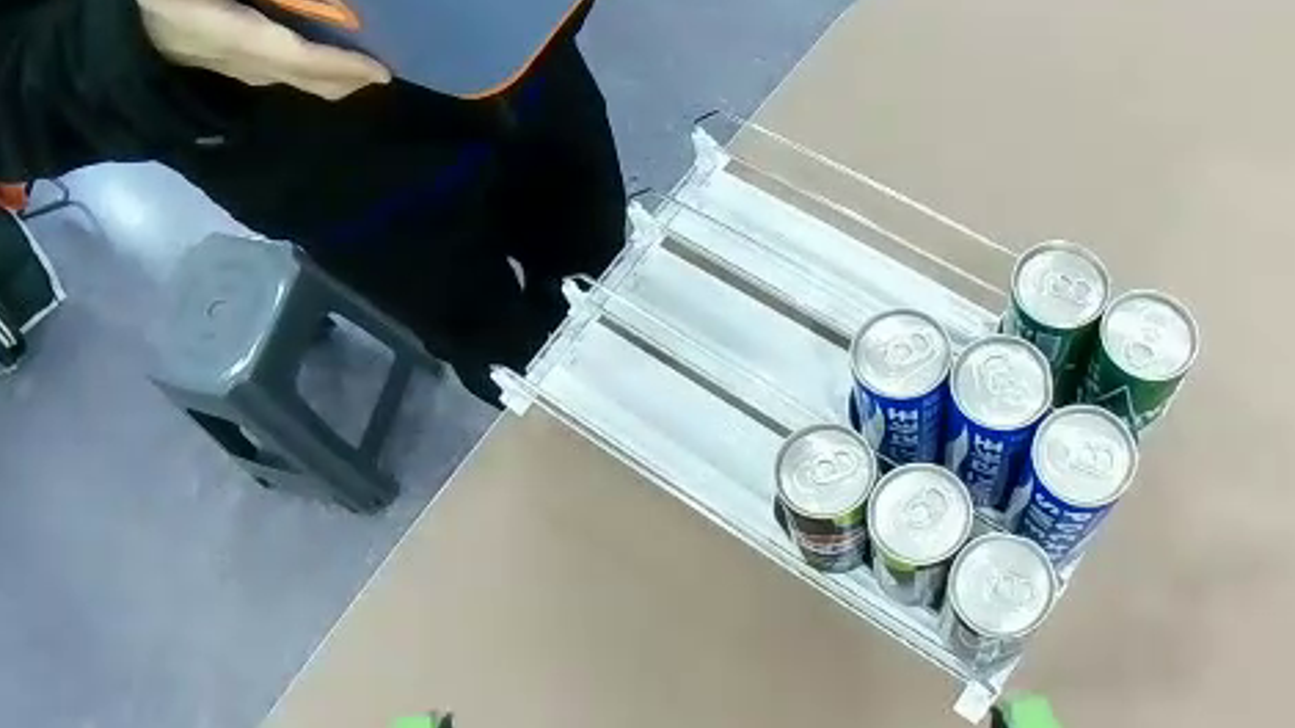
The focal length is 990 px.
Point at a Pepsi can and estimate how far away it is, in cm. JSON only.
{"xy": [1001, 381], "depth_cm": 47.7}
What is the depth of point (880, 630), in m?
0.580
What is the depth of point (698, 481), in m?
0.631
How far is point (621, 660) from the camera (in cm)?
59.8
